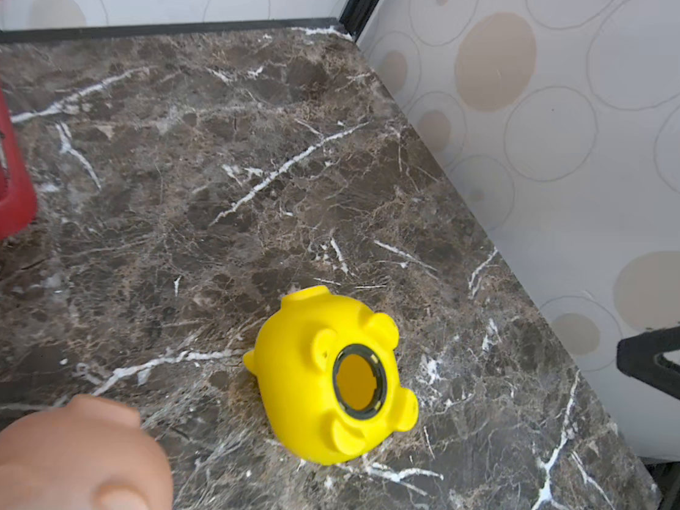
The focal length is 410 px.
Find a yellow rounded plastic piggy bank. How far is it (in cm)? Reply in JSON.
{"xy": [321, 361], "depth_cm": 24.9}
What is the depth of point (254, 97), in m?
0.475
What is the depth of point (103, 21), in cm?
45.4
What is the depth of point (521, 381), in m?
0.460
